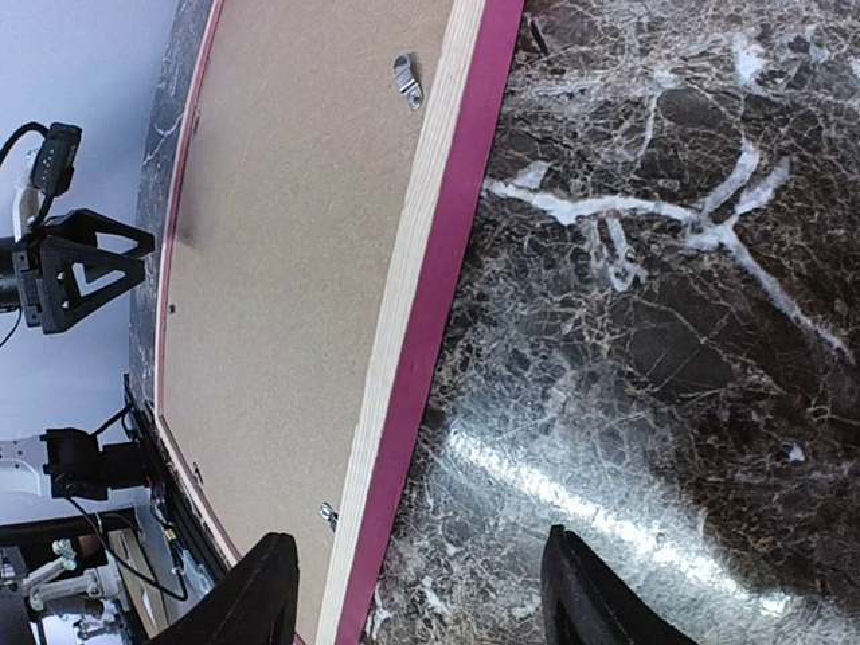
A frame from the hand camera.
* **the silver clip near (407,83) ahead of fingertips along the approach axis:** 4.7 in
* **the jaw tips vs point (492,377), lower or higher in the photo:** lower
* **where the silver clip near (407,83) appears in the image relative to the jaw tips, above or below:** above
